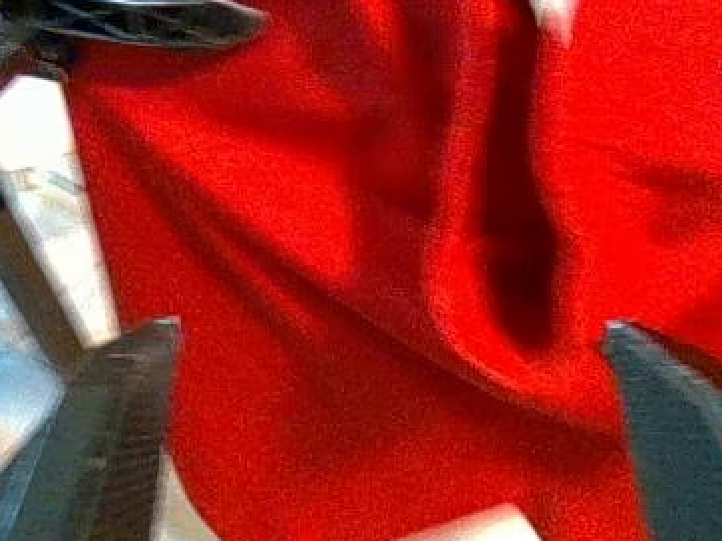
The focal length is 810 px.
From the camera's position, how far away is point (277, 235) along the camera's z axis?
26.1cm

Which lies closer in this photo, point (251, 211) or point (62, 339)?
point (251, 211)

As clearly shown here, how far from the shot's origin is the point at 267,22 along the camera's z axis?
242 millimetres

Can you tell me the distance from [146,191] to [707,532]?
239mm

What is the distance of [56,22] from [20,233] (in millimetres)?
589

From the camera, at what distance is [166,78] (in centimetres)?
26.5

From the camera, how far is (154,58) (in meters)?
0.264

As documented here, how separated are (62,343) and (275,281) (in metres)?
0.688

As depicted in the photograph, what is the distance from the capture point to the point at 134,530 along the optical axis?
8.4 centimetres

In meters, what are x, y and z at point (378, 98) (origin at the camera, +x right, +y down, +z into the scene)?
(0.005, -0.050, 0.231)

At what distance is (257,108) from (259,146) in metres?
0.013

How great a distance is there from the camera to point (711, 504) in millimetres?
84

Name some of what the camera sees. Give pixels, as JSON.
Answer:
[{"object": "red cloth", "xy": [390, 168]}]

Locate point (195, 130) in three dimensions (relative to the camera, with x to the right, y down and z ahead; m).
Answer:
(-0.056, -0.048, 0.268)

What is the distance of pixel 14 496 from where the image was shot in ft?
0.241

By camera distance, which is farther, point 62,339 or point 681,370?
point 62,339

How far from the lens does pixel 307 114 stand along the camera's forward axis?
251mm
